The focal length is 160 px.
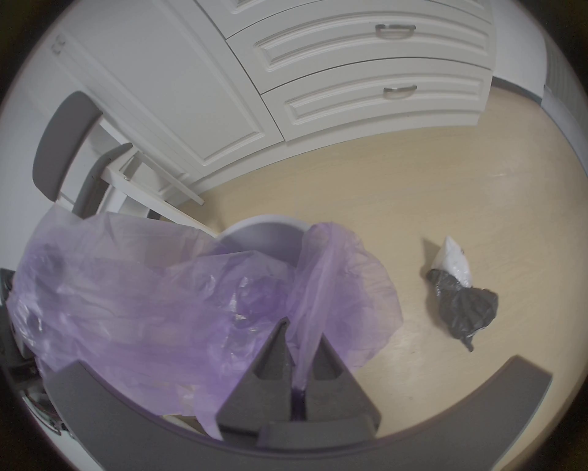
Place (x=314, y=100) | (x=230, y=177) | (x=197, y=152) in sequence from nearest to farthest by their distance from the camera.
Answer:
(x=314, y=100) → (x=197, y=152) → (x=230, y=177)

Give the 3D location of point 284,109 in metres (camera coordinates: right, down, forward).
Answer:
(-0.027, -0.379, 0.400)

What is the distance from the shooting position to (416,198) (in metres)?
0.35

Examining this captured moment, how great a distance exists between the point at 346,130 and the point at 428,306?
56.5 centimetres

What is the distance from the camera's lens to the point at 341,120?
16.79 inches

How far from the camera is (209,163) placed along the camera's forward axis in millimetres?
570

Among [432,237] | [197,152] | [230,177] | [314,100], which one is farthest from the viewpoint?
[230,177]

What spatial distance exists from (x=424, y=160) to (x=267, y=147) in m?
0.53

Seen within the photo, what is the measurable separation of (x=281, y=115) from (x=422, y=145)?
0.47 metres

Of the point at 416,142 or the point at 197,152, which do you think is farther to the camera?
the point at 197,152

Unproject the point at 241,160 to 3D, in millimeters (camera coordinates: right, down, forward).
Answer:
(-212, -305, 585)

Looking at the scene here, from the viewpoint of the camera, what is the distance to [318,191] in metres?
0.48

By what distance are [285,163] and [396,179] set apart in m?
0.40

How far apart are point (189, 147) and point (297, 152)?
41.9cm

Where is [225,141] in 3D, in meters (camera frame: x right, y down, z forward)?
(-0.245, -0.336, 0.489)

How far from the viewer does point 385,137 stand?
0.46m

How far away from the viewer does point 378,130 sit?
45.9cm

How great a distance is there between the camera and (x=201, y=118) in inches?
15.44

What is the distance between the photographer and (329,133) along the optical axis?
0.48m

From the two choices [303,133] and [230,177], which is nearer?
[303,133]

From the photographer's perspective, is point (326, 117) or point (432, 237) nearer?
point (432, 237)

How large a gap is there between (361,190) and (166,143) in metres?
0.71

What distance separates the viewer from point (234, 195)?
0.63 m
